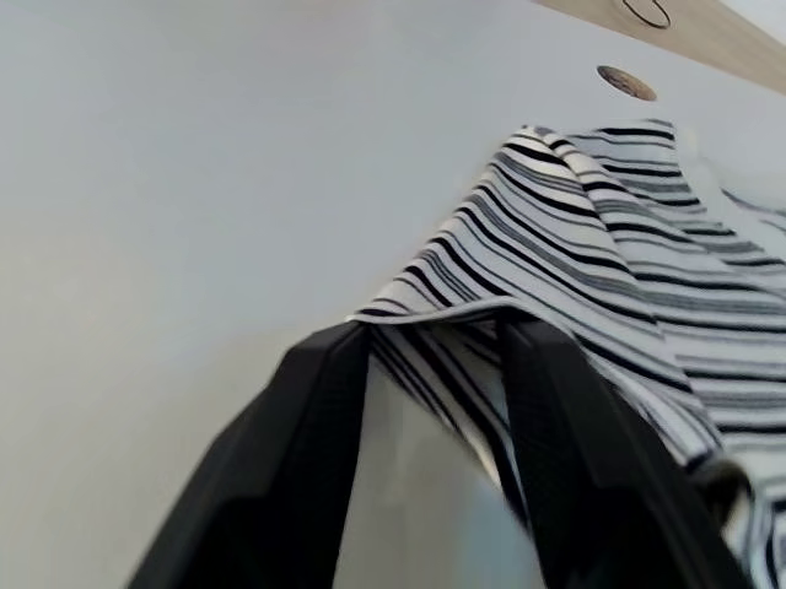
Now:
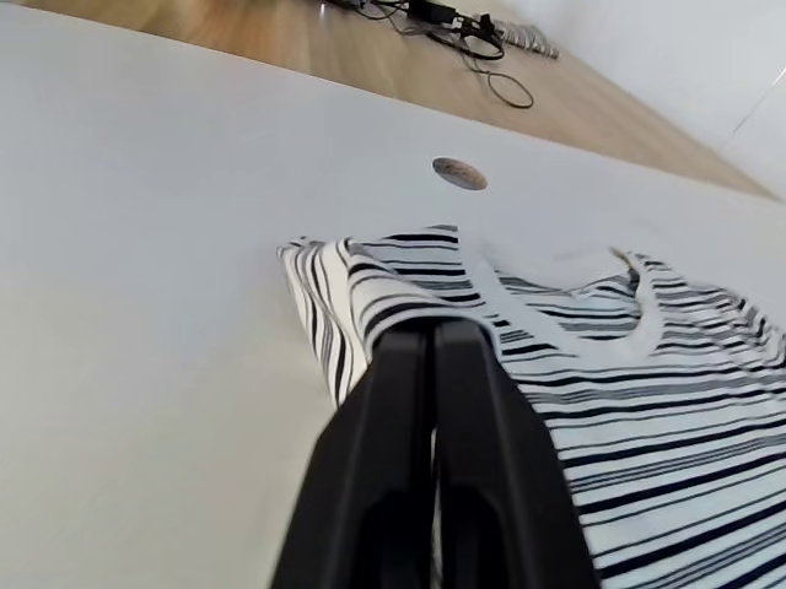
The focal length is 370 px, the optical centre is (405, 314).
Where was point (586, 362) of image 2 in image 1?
out of view
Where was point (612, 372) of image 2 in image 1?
out of view
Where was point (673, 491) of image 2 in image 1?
out of view
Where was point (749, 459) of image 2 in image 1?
out of view
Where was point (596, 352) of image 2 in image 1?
out of view
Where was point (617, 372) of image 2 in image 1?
out of view
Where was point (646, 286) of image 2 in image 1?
out of view
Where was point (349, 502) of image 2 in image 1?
on the gripper
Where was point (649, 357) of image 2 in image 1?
out of view
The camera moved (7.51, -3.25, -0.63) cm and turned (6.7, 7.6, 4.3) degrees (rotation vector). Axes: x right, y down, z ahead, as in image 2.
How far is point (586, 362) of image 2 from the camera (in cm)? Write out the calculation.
In image 1: out of view, so can't triangulate
Depth by eye ≈ 20.6 cm
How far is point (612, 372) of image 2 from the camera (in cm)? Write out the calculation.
In image 1: out of view, so can't triangulate
Depth by eye ≈ 20.8 cm
